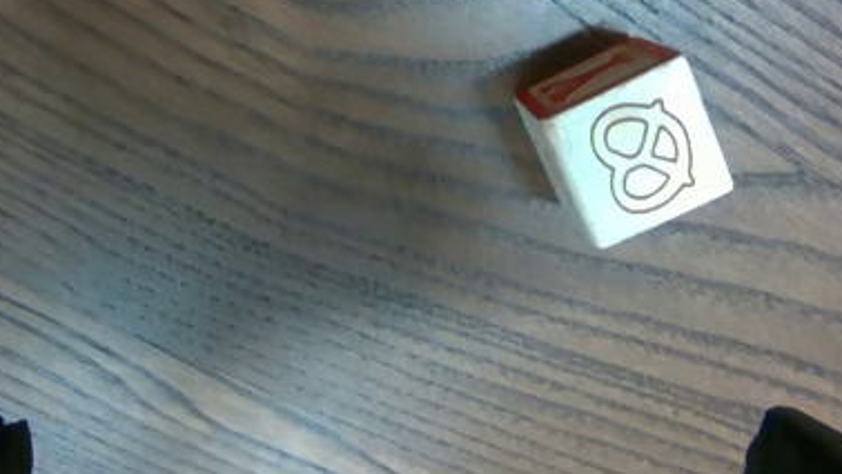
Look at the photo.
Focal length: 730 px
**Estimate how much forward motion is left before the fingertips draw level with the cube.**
Along the gripper's pointing direction, the cube lies ahead of the fingertips by 6.0 cm.

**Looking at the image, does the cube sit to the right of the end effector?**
yes

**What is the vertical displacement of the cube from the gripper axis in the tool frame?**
The up/down move of the end effector in its own frame that lines it up with the cube is 2.5 cm up.

